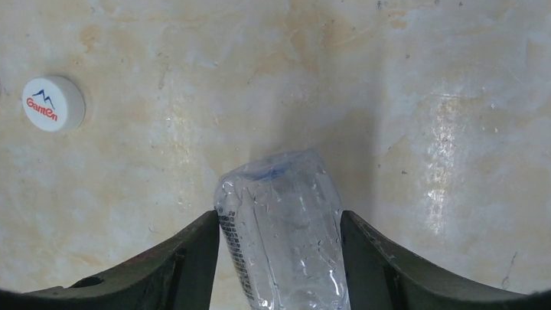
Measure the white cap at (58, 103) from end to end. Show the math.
Real span ≈ 3.4 cm
Endpoints: (22, 103), (84, 103)
Apparent span = 84 − 22 = 62 px
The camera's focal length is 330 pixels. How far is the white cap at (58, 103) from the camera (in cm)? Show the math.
Distance from the camera = focal length × real span / apparent span = 330 × 3.4 / 62 = 18.1 cm
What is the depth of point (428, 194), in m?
0.17
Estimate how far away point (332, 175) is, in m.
0.18
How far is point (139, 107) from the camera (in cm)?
18.9
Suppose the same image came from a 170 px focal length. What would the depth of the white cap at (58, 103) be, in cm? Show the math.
Distance from the camera = focal length × real span / apparent span = 170 × 3.4 / 62 = 9.3 cm
